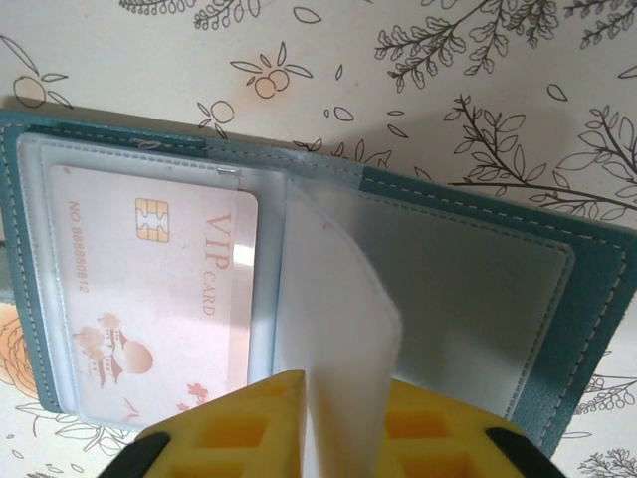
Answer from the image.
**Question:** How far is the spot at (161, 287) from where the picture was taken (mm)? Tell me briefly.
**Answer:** The z-distance from the camera to the spot at (161, 287) is 108 millimetres.

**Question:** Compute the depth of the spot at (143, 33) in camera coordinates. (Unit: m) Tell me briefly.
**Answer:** From the lens, the spot at (143, 33) is about 0.094 metres away.

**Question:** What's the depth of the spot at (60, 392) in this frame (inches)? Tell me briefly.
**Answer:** Seen from the camera, the spot at (60, 392) lies at a depth of 5.1 inches.

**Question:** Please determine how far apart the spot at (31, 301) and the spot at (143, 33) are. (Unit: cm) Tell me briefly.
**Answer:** The spot at (31, 301) and the spot at (143, 33) are 8.5 centimetres apart.

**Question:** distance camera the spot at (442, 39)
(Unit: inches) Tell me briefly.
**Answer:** In this image, the depth of the spot at (442, 39) is roughly 3.5 inches.

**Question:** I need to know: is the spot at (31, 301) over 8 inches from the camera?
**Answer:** No

